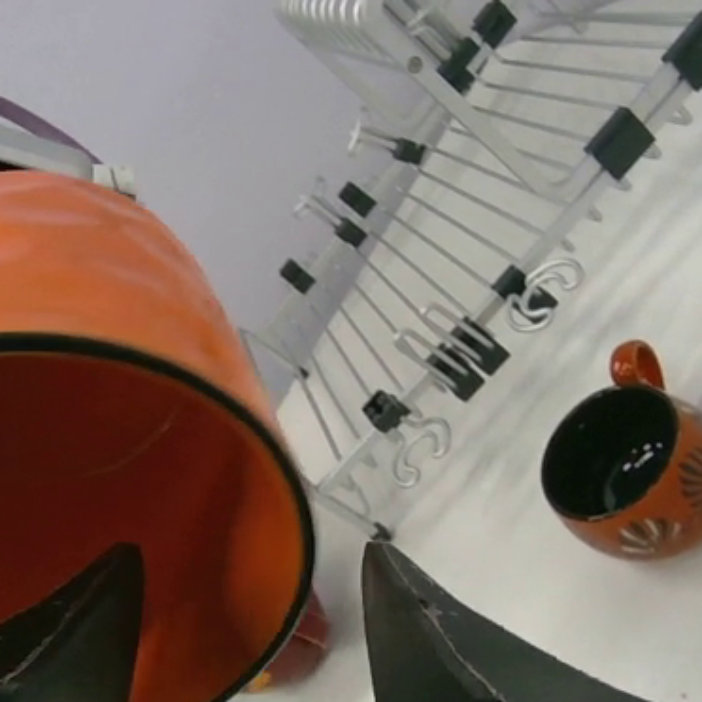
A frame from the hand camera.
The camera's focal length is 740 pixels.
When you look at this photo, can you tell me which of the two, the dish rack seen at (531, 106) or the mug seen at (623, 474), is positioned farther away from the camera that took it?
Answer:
The dish rack.
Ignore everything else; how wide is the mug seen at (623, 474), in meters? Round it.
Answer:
0.08 m.
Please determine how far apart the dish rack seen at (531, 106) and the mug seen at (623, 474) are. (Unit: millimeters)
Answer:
434 mm.
